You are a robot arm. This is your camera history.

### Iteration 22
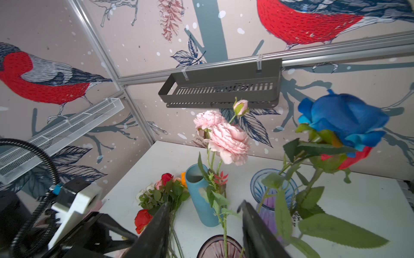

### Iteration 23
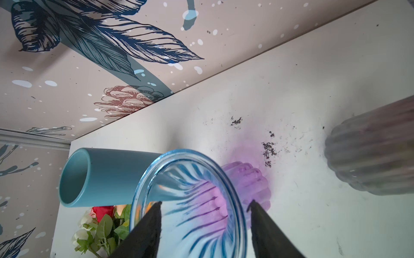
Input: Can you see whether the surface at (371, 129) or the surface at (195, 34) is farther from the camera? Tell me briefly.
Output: The surface at (195, 34) is more distant.
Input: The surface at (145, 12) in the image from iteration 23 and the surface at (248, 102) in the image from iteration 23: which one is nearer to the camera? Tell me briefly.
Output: The surface at (145, 12) in the image from iteration 23 is closer.
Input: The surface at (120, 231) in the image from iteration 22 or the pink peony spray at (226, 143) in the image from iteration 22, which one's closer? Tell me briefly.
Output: Pretty sure it's the pink peony spray at (226, 143) in the image from iteration 22.
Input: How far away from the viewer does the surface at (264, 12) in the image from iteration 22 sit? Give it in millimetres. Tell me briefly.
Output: The surface at (264, 12) in the image from iteration 22 sits about 409 millimeters away.
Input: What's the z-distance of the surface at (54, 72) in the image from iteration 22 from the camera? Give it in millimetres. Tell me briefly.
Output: Its depth is about 601 millimeters.
